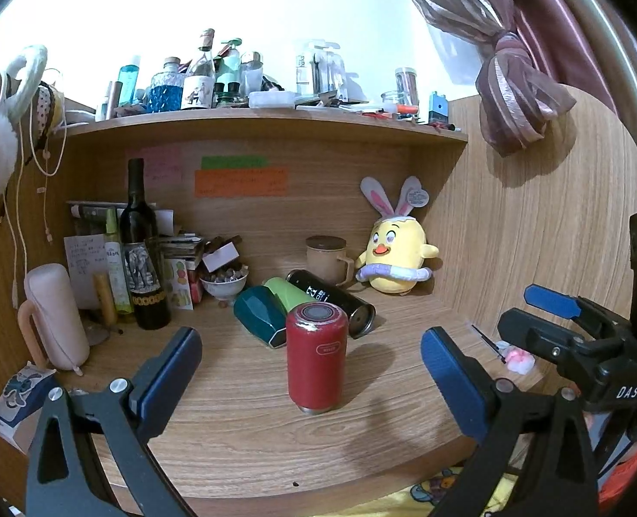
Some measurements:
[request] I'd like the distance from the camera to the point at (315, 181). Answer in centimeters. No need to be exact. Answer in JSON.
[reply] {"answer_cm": 61}
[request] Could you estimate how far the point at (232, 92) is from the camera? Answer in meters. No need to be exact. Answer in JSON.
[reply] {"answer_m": 0.38}
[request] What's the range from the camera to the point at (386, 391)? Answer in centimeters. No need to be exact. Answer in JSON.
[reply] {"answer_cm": 31}
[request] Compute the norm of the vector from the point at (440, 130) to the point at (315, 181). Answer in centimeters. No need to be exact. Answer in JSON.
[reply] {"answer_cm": 31}
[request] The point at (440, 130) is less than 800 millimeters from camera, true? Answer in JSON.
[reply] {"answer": true}
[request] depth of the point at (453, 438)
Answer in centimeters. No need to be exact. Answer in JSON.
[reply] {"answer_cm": 22}
